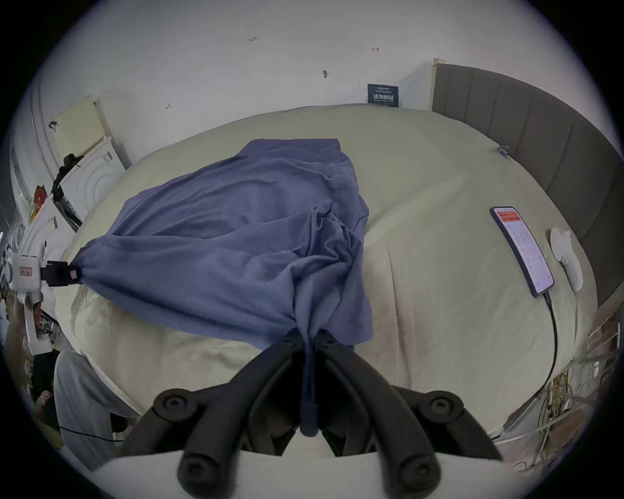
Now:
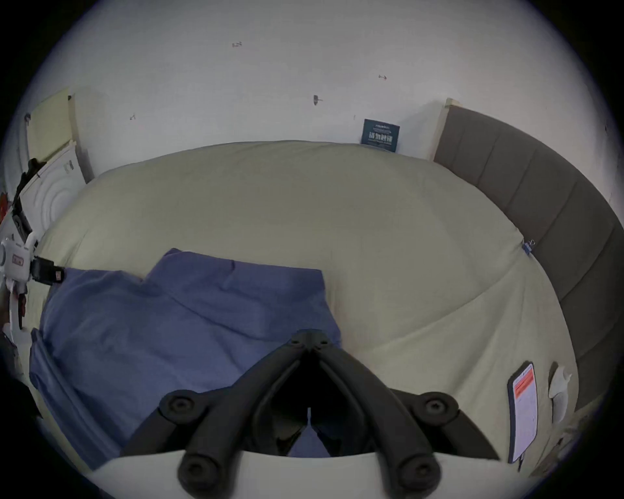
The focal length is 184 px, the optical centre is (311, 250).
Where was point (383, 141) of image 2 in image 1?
[386, 100]
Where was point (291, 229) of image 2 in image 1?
[319, 136]
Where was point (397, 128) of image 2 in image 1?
[396, 88]
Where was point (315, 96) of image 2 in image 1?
[324, 71]
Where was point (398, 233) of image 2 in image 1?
[385, 135]
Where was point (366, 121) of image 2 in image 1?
[369, 85]
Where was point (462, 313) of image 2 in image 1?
[430, 161]
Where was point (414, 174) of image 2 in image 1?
[406, 115]
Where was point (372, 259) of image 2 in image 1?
[367, 142]
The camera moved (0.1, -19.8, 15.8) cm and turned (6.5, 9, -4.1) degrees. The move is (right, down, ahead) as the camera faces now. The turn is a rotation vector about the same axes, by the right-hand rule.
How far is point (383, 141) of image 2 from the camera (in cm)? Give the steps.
Match in image 1: (386, 100)
Lens distortion: too large to triangulate
Depth by eye: about 72.2 cm
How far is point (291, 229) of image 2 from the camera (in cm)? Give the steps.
Match in image 1: (319, 136)
Lens distortion: too large to triangulate
Depth by eye: about 26.0 cm
